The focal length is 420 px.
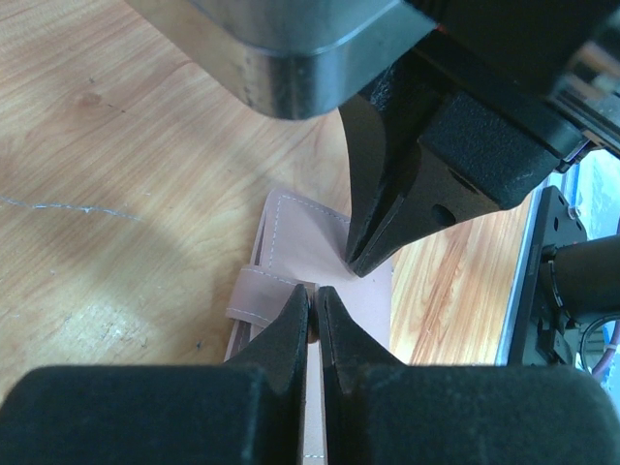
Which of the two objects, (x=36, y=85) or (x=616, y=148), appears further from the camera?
(x=36, y=85)

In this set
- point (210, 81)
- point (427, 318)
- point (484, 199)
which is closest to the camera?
point (484, 199)

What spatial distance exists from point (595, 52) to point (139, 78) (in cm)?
16.2

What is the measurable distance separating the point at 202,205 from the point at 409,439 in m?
0.16

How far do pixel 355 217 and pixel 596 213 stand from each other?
42.7 centimetres

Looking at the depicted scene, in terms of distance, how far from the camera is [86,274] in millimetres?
143

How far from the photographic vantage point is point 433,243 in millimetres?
262

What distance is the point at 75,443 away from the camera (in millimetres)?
30

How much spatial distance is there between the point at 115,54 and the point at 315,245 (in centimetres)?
11.3

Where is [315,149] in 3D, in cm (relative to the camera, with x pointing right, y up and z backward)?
(0.3, 4.4, -22.1)

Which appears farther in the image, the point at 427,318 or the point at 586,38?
the point at 427,318

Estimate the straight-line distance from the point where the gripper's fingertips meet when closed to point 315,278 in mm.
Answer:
34

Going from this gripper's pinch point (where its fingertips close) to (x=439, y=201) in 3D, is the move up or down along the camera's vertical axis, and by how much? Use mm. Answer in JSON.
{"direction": "up", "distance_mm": 28}

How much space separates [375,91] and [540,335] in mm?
276

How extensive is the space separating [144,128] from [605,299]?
0.32 metres

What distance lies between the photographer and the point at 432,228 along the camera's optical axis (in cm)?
12.3

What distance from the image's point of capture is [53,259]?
5.43 inches

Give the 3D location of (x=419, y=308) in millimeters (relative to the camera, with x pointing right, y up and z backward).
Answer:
(64, -44, -240)

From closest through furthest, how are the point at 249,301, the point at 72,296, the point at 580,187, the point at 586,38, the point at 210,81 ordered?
the point at 586,38 → the point at 72,296 → the point at 249,301 → the point at 210,81 → the point at 580,187

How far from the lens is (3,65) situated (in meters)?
0.14

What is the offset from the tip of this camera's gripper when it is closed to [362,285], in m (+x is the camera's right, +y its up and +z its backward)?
(0.022, -0.005, -0.048)

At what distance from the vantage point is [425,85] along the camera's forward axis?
9.3 centimetres

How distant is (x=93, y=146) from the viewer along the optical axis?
0.508 feet

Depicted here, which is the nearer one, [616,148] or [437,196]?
[616,148]

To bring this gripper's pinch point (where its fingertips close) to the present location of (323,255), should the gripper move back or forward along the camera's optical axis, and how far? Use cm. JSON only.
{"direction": "forward", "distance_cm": 3.9}

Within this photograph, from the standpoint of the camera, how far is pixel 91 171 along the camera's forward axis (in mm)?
152

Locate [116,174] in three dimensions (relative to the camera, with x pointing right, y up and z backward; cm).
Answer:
(-7.2, 2.1, -15.7)
